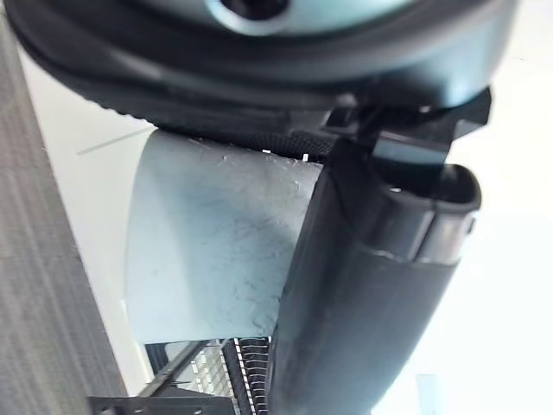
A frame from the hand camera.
lens-to-point at column 168, row 199 distance: 8 centimeters.
distance from camera to the point at column 92, row 373: 74 centimeters.
est. distance the point at column 322, row 270 to the point at column 26, row 170: 97 centimeters.
the point at column 335, row 332 camera depth: 6 centimeters.
direct distance the point at column 335, row 332–the point at column 168, row 199: 6 centimeters.
the point at column 70, row 281/the point at column 139, row 278 closer to camera: The point at column 139, row 278.
